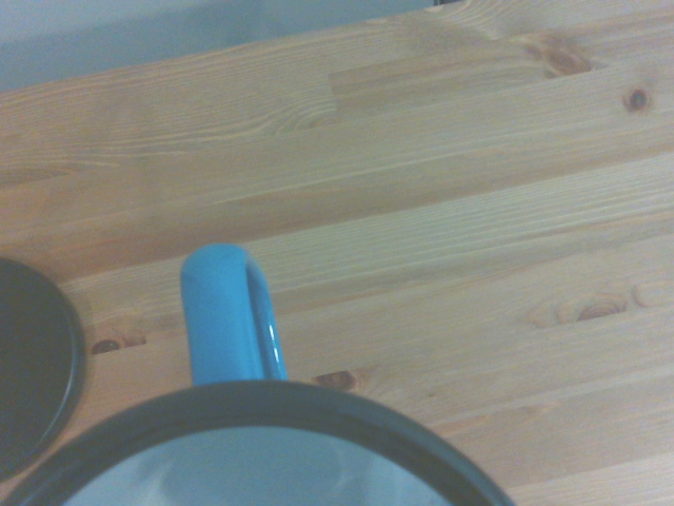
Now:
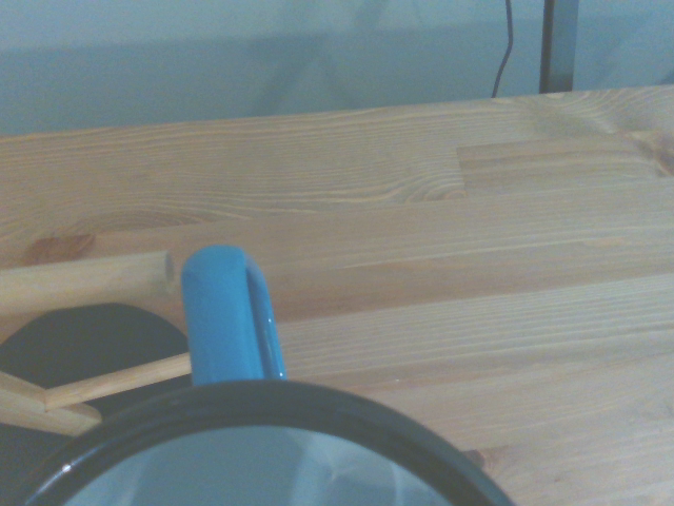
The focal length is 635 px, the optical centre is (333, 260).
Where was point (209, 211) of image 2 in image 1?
[77, 162]
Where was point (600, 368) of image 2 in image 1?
[480, 279]
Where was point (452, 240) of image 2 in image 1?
[324, 167]
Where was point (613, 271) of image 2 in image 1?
[495, 180]
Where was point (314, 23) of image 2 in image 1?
out of view
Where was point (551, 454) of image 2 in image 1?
[425, 370]
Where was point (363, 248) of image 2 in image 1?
[233, 183]
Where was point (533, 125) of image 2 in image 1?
[410, 42]
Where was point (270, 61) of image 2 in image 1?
[214, 32]
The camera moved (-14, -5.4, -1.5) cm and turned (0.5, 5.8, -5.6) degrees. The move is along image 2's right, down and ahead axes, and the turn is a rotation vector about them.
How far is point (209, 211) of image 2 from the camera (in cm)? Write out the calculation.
Same point in image 1: (77, 162)
Lens distortion: small
Without the rotation = (77, 162) rotated by (-0.5, -5.8, 5.6) degrees = (11, 134)
Disparity in x = 11 - 209 = -198 px
Pixels from centre = 11 - 333 = -322 px
Depth = (focal length * move right - pixels from centre * move ahead) / disparity = (635 * (-14) - (-322) * (-1.5)) / (-198) = (-8890 - 483) / (-198) = -9373 / (-198) = 47.3 cm
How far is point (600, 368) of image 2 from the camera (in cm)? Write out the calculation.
Same point in image 1: (480, 279)
Lens distortion: small
Without the rotation = (480, 279) rotated by (-0.5, -5.8, 5.6) degrees = (411, 295)
Disparity in x = 411 - 600 = -189 px
Pixels from centre = 411 - 333 = 78 px
Depth = (focal length * move right - pixels from centre * move ahead) / disparity = (635 * (-14) - 78 * (-1.5)) / (-189) = (-8890 - (-117)) / (-189) = -8773 / (-189) = 46.4 cm
